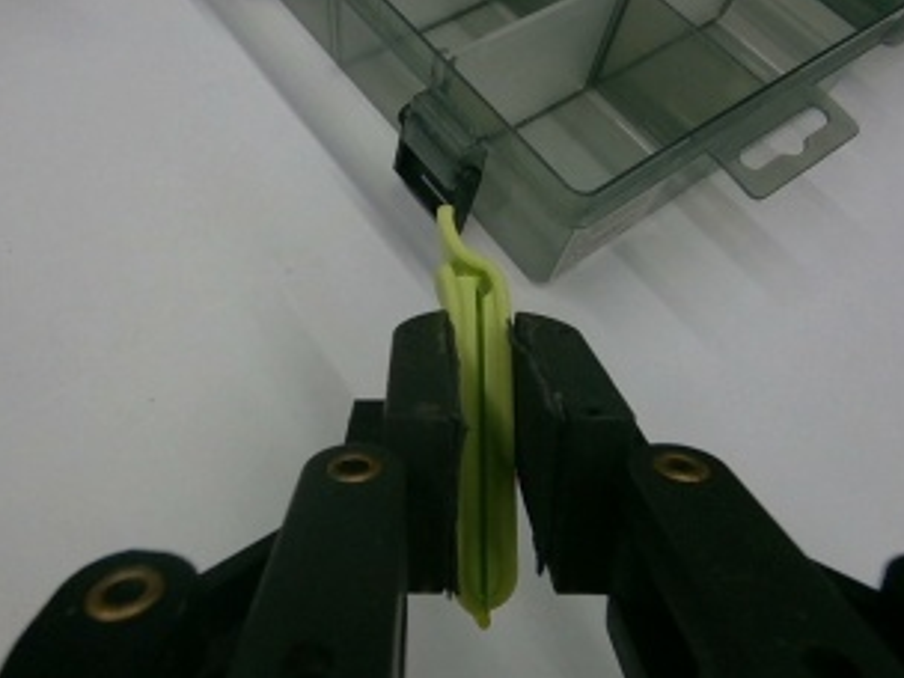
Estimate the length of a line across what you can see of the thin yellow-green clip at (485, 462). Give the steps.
Actual size ≈ 4.7 cm
Edges: (471, 252), (495, 608)
Size in the image = √((495 − 471)² + (608 − 252)²) = 357 px
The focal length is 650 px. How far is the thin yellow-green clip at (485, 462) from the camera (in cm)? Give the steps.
Distance = focal length × actual size ÷ size in the image = 650 × 4.7 ÷ 357 = 8.6 cm
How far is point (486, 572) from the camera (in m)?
0.082
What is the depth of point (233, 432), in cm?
14.9
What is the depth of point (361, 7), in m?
0.164
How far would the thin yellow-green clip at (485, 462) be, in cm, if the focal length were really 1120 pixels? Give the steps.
Distance = focal length × actual size ÷ size in the image = 1120 × 4.7 ÷ 357 = 14.7 cm
